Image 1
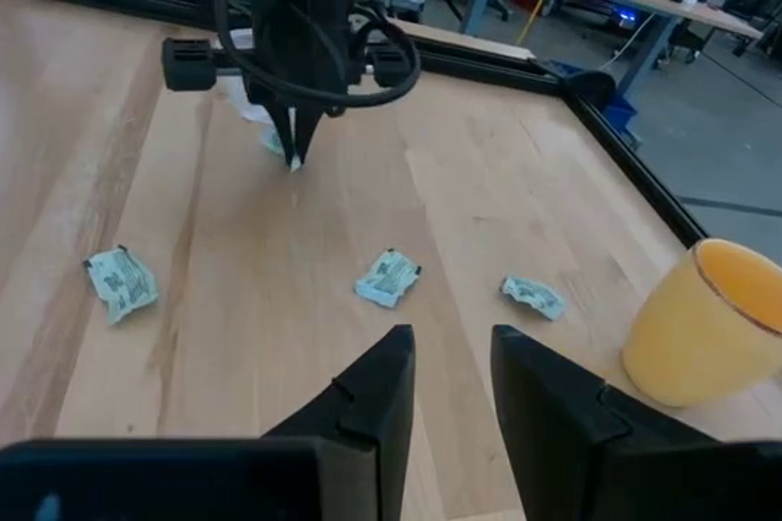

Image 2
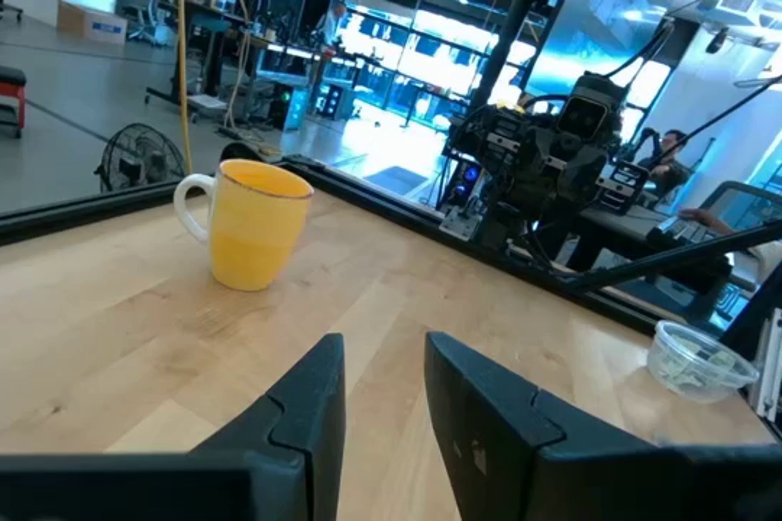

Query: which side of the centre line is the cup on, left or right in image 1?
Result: right
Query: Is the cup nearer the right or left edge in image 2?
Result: left
